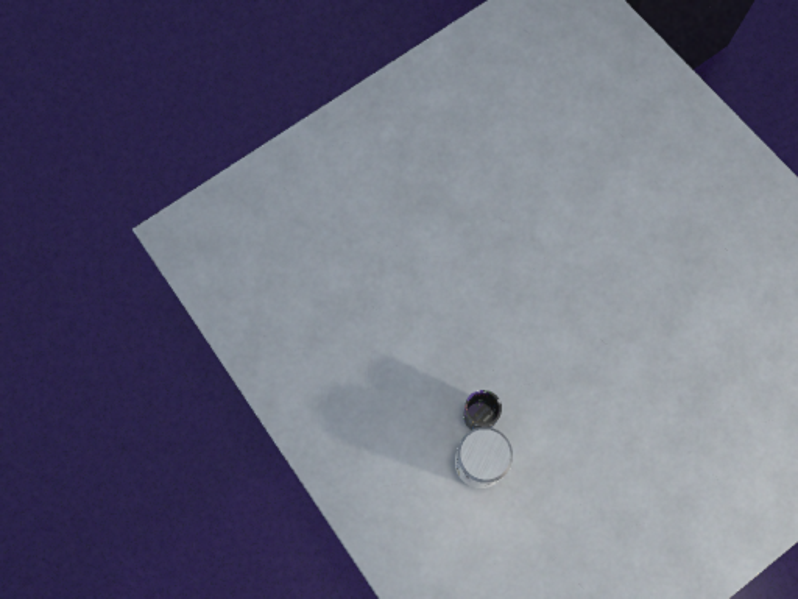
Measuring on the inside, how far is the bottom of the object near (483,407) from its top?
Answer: approximately 7.8 cm
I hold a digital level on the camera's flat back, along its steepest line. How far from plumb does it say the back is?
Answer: approximately 73°
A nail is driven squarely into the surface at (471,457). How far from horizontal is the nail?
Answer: approximately 90°
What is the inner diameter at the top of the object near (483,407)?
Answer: approximately 4.5 cm
